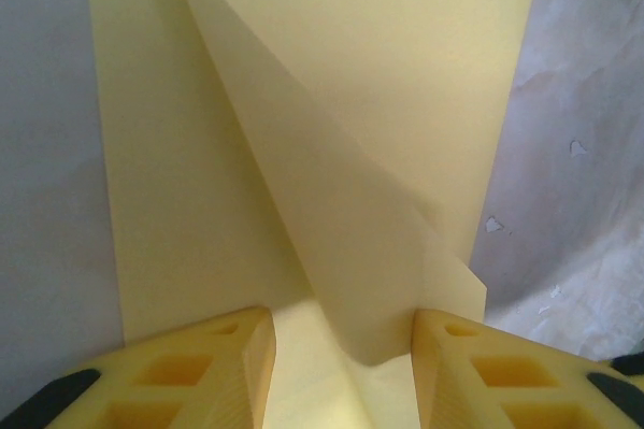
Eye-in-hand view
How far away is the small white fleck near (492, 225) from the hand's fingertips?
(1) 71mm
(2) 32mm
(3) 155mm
(1)
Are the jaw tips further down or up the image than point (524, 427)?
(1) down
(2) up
(2)
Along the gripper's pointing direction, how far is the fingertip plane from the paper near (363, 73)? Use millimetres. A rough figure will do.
17mm.
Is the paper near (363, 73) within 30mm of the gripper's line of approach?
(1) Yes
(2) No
(2)
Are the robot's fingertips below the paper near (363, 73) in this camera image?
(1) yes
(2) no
(1)
